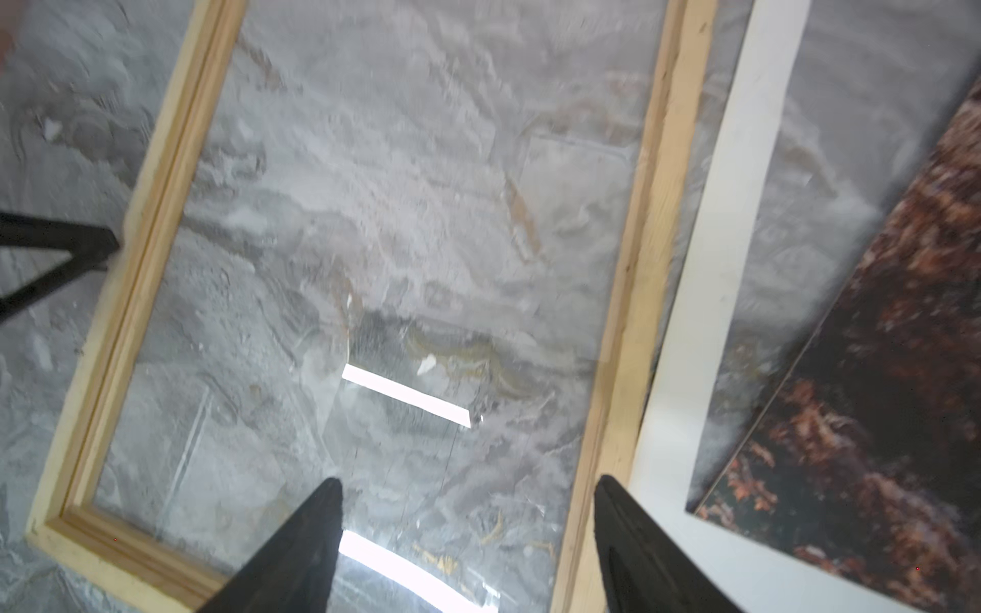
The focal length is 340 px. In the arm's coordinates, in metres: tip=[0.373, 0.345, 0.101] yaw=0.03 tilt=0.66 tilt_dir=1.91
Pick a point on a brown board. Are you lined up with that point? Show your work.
Brown board: at (849, 481)
Going straight down, the gripper lands at: (502, 430)
Error right in the image ≈ 0.148 m
Error up in the image ≈ -0.013 m
Image right, in the arm's axes = (cos(yaw), sin(yaw)) = (cos(0.03), sin(0.03)) = (1.000, 0.030)
Image up, in the arm's axes = (-sin(yaw), cos(yaw)) = (-0.030, 1.000)
Move = error right * image right + error up * image up = 0.148 * (1.000, 0.030) + (-0.013) * (-0.030, 1.000) = (0.148, -0.009) m
New position = tip + move = (0.373, 0.345) + (0.148, -0.009) = (0.521, 0.336) m
Distance to move = sqrt(0.148^2 + (-0.009)^2) = 0.148 m
Lined up (within 0.02 m)? 0.148 >= 0.02, so no
